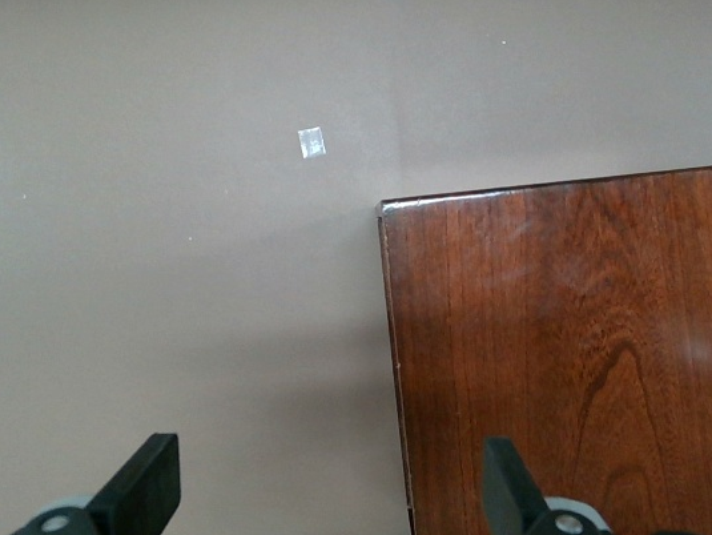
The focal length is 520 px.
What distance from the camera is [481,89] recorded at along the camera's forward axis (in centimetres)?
54.0

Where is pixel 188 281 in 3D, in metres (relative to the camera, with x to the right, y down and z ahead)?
(-0.181, 0.015, 0.562)

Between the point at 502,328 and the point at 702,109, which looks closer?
the point at 502,328

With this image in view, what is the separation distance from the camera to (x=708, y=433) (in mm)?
359

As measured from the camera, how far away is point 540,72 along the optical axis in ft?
1.763

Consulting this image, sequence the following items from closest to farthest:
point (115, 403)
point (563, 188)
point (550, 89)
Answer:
point (563, 188)
point (550, 89)
point (115, 403)

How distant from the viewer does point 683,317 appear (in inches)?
13.81

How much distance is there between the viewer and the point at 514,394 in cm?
35.7

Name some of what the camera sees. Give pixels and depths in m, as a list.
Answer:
- box (574, 354): 0.354 m

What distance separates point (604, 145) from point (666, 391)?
0.292m

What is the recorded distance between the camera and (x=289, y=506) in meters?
0.584

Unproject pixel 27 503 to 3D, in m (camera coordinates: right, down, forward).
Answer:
(-0.368, 0.264, 0.587)

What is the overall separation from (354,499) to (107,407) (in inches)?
11.54

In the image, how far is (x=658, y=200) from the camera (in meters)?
0.343

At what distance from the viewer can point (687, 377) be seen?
1.164 feet

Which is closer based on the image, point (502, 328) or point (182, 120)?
point (502, 328)

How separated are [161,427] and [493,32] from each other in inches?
22.02

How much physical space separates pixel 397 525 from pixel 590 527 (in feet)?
1.760
